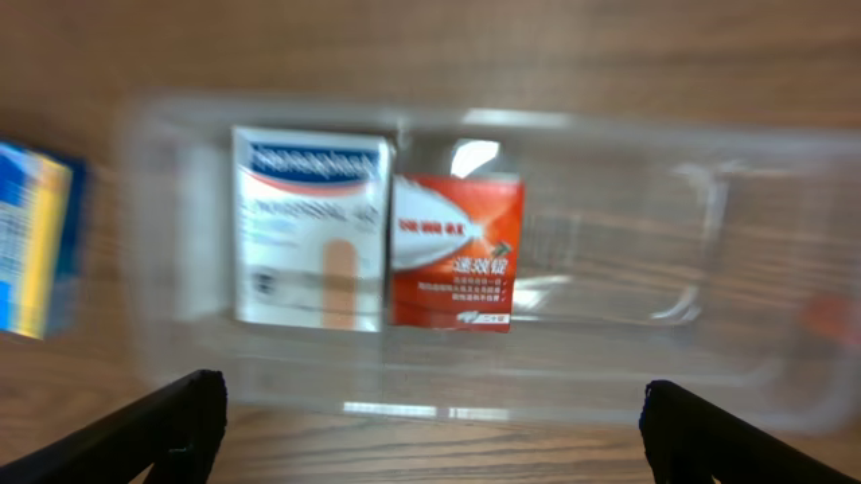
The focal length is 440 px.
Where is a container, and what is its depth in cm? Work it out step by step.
Position in the image: (686, 283)
Opposite edges: (479, 419), (498, 110)
Size in pixels = √((498 − 479)² + (419 − 110)²) = 310 px
Actual size ≈ 18.7 cm
Distance from the camera = focal length × actual size / size in pixels = 440 × 18.7 / 310 = 26.5 cm
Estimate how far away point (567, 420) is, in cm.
27.6
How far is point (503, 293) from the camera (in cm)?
21.4
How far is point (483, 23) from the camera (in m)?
0.21
